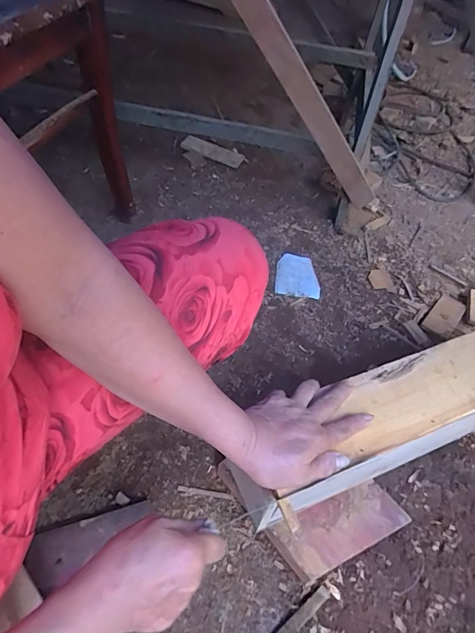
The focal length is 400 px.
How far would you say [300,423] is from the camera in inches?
15.31

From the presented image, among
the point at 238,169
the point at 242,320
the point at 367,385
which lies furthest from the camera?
the point at 238,169

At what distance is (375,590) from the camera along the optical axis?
521 mm

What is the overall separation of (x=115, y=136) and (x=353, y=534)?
786 millimetres

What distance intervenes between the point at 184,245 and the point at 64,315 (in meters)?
0.14

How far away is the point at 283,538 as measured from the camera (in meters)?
0.51

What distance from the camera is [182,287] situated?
0.35 metres

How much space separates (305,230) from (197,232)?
639 mm

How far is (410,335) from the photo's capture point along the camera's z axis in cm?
77.7

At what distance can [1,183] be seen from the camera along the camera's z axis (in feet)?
0.64

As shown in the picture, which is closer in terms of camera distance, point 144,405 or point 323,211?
point 144,405

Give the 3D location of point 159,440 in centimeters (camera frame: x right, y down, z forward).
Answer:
(-11.9, 19.2, 61.6)

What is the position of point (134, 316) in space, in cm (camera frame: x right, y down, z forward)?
(-7.3, 0.0, 28.6)

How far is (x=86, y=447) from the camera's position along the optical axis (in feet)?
1.24

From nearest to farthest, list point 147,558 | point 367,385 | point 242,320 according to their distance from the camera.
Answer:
point 147,558 → point 242,320 → point 367,385

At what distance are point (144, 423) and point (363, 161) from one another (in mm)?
689

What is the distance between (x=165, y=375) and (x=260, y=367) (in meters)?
0.42

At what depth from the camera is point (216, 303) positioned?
0.37 metres

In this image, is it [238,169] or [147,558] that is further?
[238,169]

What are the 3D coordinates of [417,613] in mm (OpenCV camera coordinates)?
(230, 379, 510)

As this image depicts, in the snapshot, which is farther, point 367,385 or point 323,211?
point 323,211

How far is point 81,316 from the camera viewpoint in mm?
267

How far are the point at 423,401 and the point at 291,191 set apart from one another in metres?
0.72
